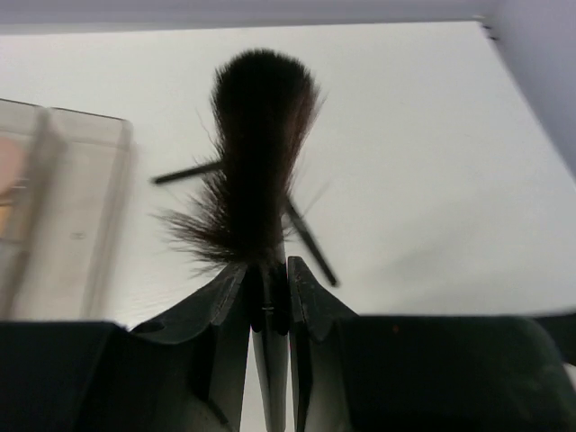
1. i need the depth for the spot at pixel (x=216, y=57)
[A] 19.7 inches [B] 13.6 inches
[A]
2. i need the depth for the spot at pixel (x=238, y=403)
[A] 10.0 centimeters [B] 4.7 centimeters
[A]
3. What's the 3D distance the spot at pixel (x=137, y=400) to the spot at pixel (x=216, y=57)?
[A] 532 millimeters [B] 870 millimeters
[A]
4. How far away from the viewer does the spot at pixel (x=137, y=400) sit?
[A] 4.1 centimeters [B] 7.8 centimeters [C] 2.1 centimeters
[A]
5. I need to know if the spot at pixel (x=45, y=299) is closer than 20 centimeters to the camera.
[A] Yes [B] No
[B]
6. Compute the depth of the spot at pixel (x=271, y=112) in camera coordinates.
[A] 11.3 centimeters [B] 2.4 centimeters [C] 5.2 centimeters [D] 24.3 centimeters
[A]
